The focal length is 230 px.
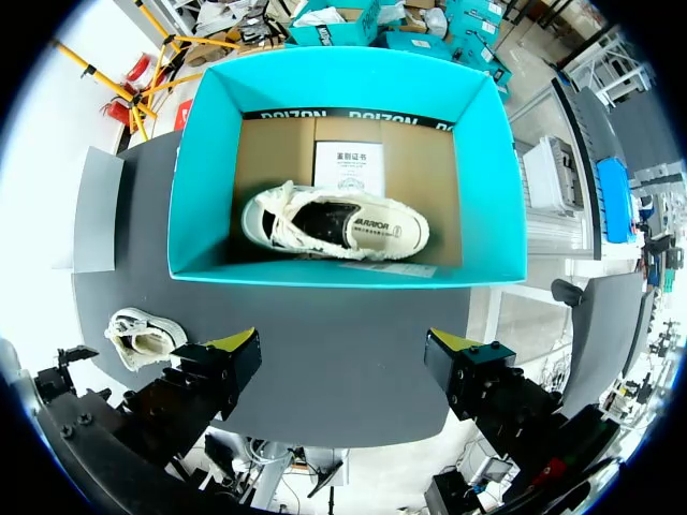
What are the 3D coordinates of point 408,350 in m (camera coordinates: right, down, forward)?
(0.107, 0.163, 0.352)

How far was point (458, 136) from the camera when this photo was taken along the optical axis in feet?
1.061

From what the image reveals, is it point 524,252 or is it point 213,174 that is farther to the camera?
point 213,174

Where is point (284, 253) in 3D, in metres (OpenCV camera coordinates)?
(-0.093, -0.002, 0.343)

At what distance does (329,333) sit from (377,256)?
151mm

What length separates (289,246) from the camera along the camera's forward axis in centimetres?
27.1

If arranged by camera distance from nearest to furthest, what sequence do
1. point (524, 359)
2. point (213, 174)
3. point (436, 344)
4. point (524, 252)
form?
1. point (436, 344)
2. point (524, 252)
3. point (213, 174)
4. point (524, 359)

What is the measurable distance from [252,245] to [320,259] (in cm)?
11.6

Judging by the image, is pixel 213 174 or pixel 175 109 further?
pixel 175 109

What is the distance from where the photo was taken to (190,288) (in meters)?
0.346

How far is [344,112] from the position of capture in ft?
1.062

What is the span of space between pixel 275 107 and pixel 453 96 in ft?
0.940

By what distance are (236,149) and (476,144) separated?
1.295 ft

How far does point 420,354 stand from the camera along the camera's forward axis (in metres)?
0.353

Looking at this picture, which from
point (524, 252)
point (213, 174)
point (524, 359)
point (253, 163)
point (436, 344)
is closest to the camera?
point (436, 344)

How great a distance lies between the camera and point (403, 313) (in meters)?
0.351

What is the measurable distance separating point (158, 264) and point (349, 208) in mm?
396

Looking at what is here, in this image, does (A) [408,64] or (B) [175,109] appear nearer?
(A) [408,64]

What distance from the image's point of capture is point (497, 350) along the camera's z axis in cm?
7.3

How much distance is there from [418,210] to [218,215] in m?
0.309

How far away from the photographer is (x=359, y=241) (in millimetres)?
308

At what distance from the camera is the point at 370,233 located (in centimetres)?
31.2

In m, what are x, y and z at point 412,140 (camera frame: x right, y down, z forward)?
(0.116, -0.198, 0.344)
